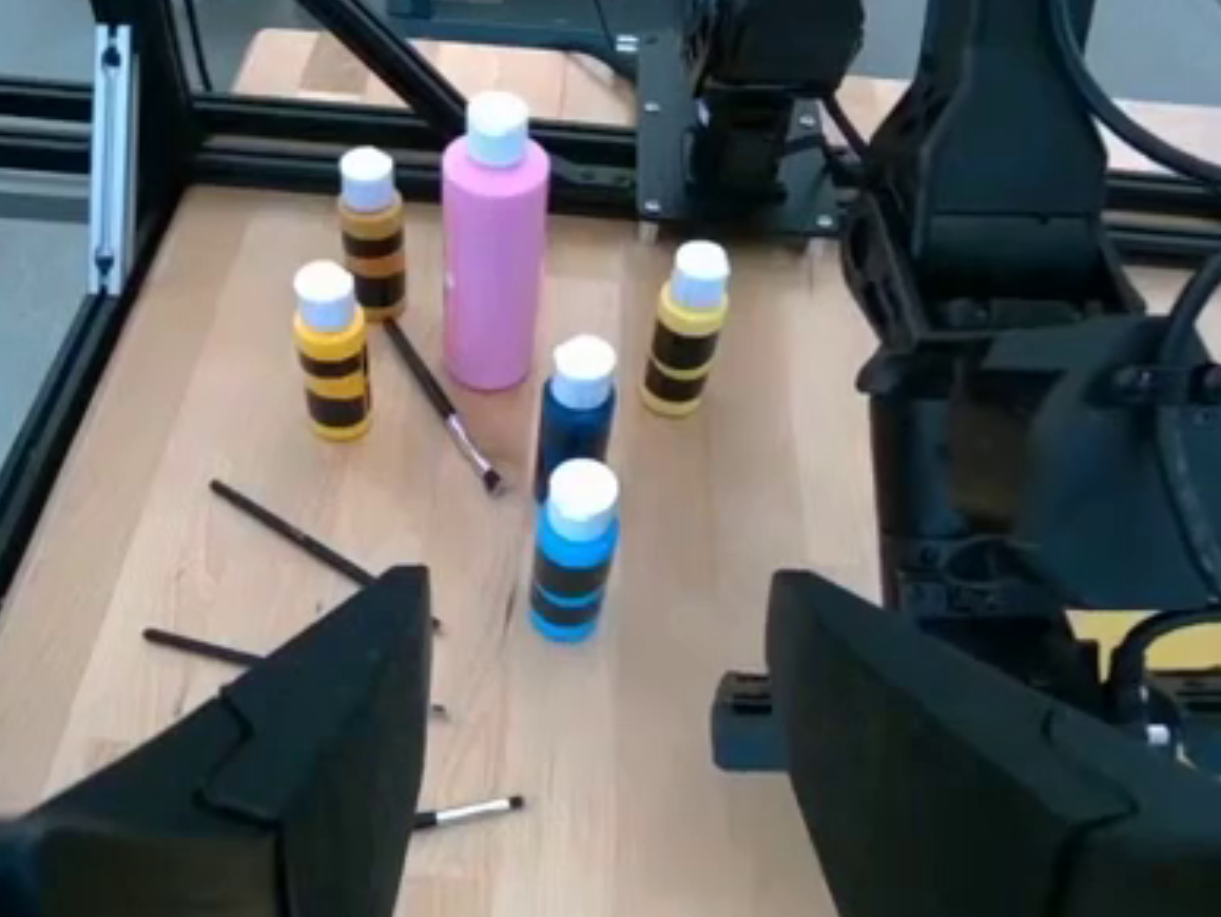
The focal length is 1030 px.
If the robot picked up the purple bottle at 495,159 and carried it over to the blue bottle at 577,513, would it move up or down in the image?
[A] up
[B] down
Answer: [B]
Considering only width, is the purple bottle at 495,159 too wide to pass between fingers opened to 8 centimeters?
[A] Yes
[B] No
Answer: [B]
